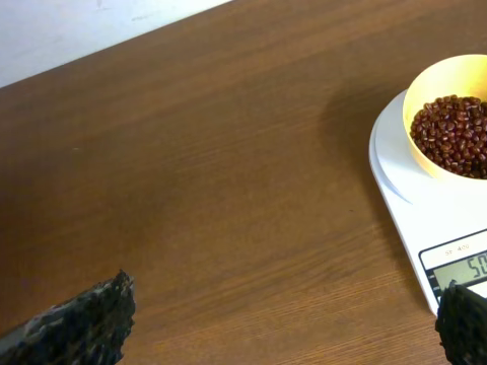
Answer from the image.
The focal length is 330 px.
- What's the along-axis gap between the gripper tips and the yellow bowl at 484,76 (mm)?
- 239 mm.
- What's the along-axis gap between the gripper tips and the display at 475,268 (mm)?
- 157 mm.
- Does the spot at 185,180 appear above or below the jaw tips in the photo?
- Above.
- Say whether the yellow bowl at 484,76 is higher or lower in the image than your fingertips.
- Higher.
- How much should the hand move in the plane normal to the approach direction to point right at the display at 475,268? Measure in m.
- Right by 0.163 m, down by 0.123 m.
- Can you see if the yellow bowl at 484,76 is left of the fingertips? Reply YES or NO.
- NO.
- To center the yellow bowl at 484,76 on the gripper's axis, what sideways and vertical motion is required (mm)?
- Right by 175 mm, up by 29 mm.
